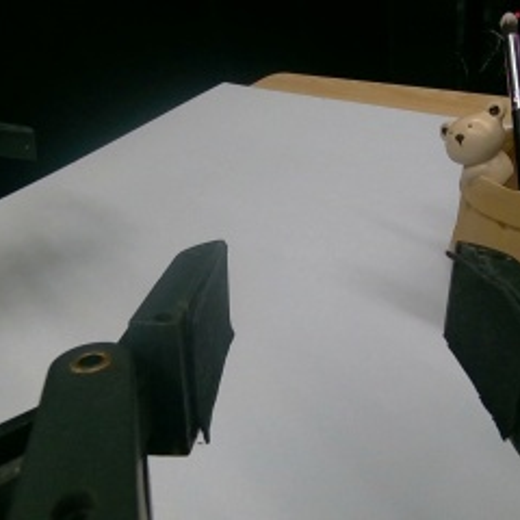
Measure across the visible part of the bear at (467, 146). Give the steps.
Real size ≈ 2.5 cm
Opposite edges: (447, 149), (503, 142)
Apparent size = √((503 − 447)² + (149 − 142)²) = 56 px
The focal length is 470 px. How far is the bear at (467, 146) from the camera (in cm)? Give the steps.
Depth = focal length × real size / apparent size = 470 × 2.5 / 56 = 21.0 cm
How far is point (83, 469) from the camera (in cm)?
5.0
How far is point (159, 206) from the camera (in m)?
0.442
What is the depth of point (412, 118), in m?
0.473
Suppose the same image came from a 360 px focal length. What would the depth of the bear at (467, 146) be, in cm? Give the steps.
Depth = focal length × real size / apparent size = 360 × 2.5 / 56 = 16.1 cm
